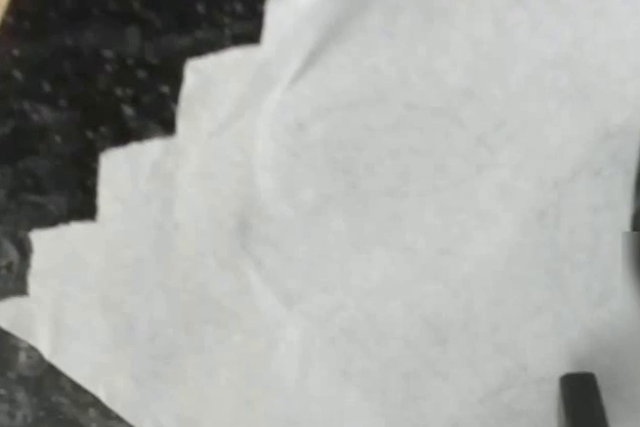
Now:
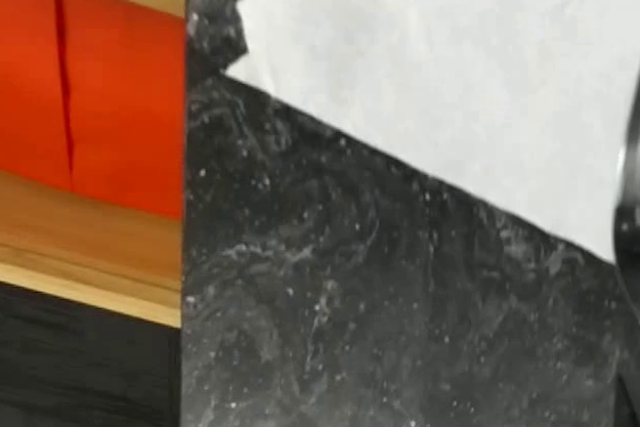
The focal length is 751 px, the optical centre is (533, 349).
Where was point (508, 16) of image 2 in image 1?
[422, 378]
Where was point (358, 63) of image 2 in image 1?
[192, 360]
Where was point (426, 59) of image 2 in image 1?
[291, 387]
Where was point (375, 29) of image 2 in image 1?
[231, 330]
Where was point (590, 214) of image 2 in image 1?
out of view
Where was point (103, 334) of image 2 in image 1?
out of view
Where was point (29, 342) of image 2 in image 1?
out of view
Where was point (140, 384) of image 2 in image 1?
out of view
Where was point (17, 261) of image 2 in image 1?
out of view
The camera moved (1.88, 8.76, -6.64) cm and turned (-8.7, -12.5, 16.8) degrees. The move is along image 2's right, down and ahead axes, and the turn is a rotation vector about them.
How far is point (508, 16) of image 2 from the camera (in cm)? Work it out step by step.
Match in image 1: (422, 378)
Lens distortion: small
Corrected for the turn = (422, 378) rotated by (8.7, 12.5, -16.8) degrees = (581, 272)
Shift in y = 272 - 16 = 256 px
Pixels from centre = 272 - 349 = -77 px
Depth = (focal length * move down - pixels from centre * move ahead) / shift = (751 * 8.76 - (-77) * (-6.64)) / 256 = (6578.76 - 511.28) / 256 = 6067.48 / 256 = 23.7 cm
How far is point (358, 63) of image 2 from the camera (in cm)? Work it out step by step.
Match in image 1: (192, 360)
Lens distortion: small
Corrected for the turn = (192, 360) rotated by (8.7, 12.5, -16.8) degrees = (373, 319)
Shift in y = 319 - 63 = 256 px
Pixels from centre = 319 - 349 = -30 px
Depth = (focal length * move down - pixels from centre * move ahead) / shift = (751 * 8.76 - (-30) * (-6.64)) / 256 = (6578.76 - 199.2) / 256 = 6379.56 / 256 = 24.9 cm
